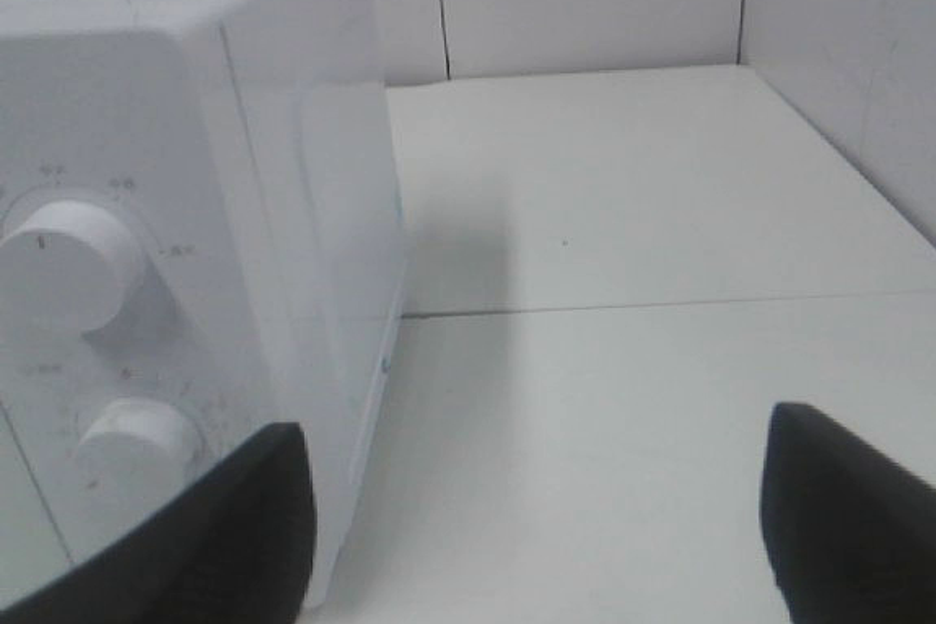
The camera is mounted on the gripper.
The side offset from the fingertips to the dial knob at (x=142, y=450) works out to 12.1 centimetres to the left.
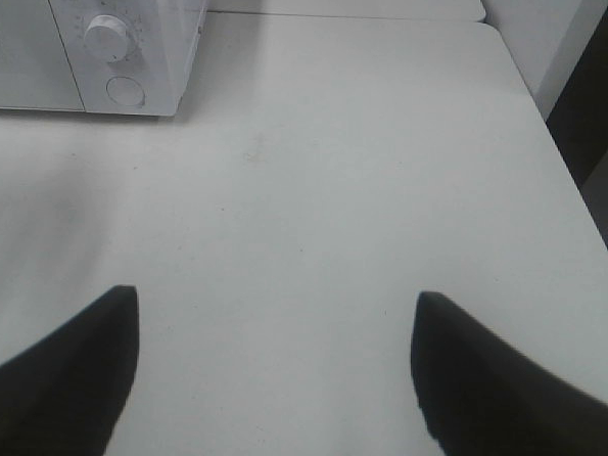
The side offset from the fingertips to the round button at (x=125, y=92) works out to 14.5 centimetres to the left.
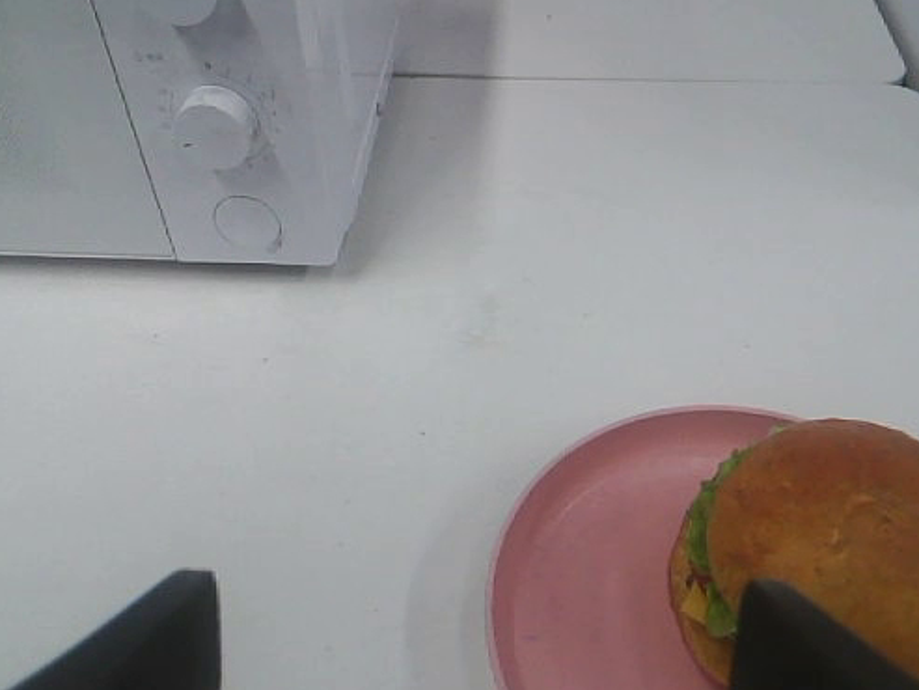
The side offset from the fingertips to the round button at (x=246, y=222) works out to 12.1 centimetres to the left.
